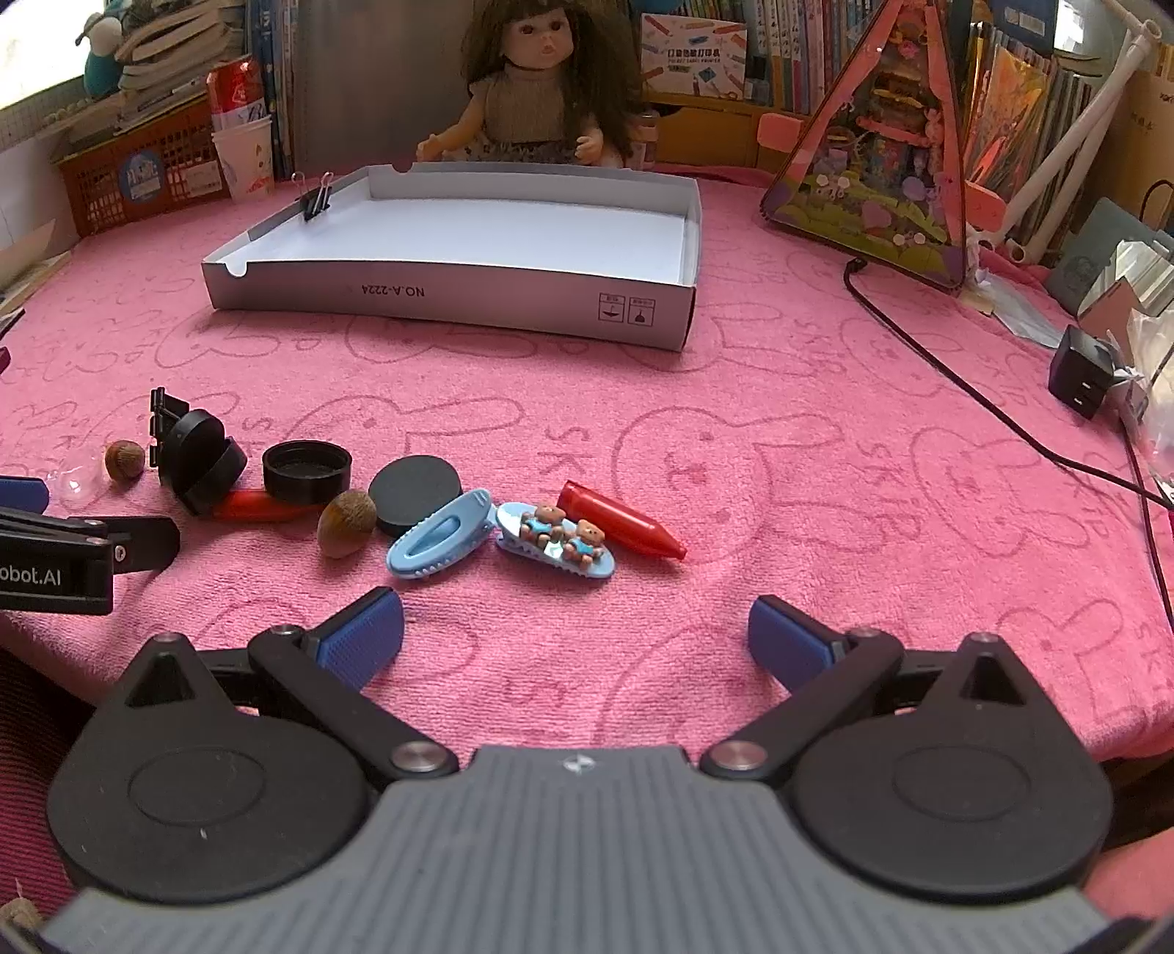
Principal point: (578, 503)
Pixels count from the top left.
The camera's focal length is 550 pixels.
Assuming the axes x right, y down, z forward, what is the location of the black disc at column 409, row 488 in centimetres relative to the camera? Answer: [-5.9, 0.7, 18.3]
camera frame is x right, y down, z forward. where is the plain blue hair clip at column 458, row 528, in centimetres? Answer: [-3.7, 1.9, 16.5]
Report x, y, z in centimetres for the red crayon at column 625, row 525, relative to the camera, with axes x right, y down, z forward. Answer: [1.4, 1.8, 17.1]
